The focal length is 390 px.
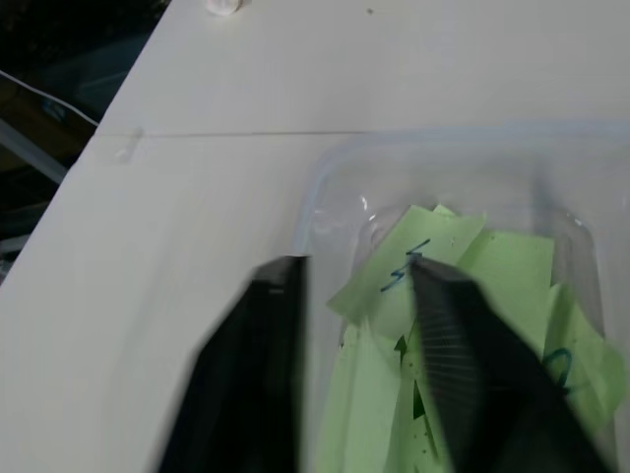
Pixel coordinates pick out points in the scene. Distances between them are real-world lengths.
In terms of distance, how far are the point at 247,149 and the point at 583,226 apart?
229 millimetres

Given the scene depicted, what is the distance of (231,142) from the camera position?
0.318 metres

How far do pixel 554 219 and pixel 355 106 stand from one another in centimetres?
15.5

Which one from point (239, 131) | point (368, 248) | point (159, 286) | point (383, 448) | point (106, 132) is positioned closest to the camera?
point (383, 448)

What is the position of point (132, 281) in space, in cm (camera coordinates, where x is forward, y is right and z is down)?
(28.5, -13.5, 3.2)

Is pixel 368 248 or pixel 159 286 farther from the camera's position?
pixel 159 286

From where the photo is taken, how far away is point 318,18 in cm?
36.0

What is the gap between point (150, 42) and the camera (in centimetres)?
46.0

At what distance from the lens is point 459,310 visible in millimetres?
74

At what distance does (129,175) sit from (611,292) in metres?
0.360

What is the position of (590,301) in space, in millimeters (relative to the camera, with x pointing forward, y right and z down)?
(178, 128, 30)

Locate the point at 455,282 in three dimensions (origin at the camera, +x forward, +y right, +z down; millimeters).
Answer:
(82, 30, 9)

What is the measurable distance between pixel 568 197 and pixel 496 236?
1.98 inches

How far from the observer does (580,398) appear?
15.1 cm

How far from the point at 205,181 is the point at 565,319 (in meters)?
0.254

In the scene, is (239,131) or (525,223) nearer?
(525,223)

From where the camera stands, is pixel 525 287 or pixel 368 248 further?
pixel 368 248

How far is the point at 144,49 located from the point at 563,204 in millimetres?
468

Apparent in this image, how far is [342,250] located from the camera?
23.4 centimetres

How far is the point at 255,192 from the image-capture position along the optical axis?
28.1 cm

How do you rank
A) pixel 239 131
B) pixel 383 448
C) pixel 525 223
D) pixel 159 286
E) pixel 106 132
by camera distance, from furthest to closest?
1. pixel 106 132
2. pixel 239 131
3. pixel 159 286
4. pixel 525 223
5. pixel 383 448

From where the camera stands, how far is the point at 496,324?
0.072 m

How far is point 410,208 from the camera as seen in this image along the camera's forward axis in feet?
0.738
